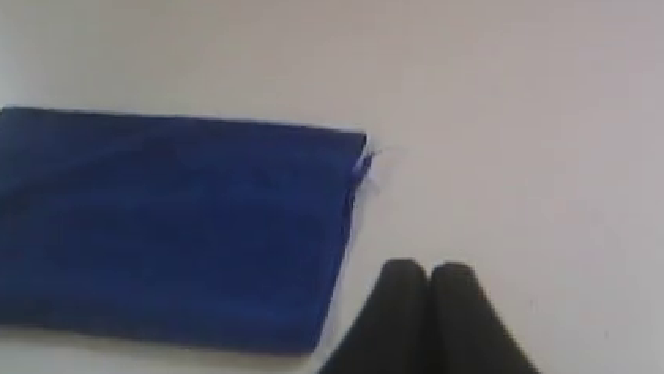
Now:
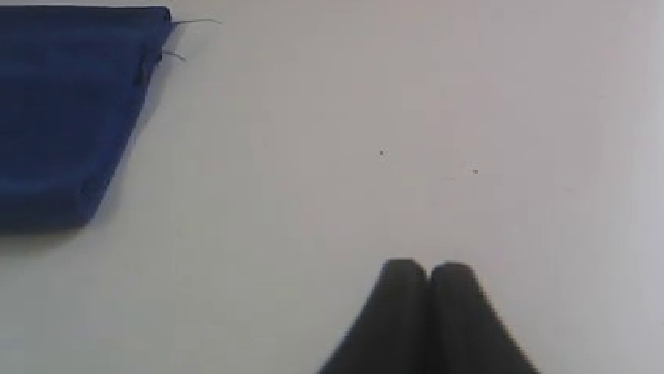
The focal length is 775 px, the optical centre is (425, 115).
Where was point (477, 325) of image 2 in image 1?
on the gripper
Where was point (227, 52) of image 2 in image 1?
[411, 181]
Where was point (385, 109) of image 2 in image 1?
[536, 257]
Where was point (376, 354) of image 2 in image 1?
on the gripper
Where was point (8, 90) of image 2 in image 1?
[252, 214]
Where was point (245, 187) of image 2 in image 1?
hidden
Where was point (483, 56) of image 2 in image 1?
[622, 204]
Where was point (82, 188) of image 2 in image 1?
[312, 323]
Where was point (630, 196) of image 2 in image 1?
out of view
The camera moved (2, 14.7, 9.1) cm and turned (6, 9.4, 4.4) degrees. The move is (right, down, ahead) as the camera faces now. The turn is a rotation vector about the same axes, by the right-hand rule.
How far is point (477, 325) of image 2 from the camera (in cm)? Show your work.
Match in image 1: it moves with the camera, so can't triangulate
Depth by eye ≈ 9.5 cm
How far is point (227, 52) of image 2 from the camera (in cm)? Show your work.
Match in image 1: (411, 181)
Lens distortion: small
Without the rotation = (411, 181) rotated by (-6, -9.4, -4.4) degrees = (290, 272)
Parallax in y = 272 - 52 = 220 px
Pixels from centre = 272 - 115 = 157 px
Depth = (focal length × move down - pixels from centre × move ahead) / parallax = (775 × 14.7 - 157 × 9.1) / 220 = (11392.5 - 1428.7) / 220 = 9963.8 / 220 = 45.3 cm
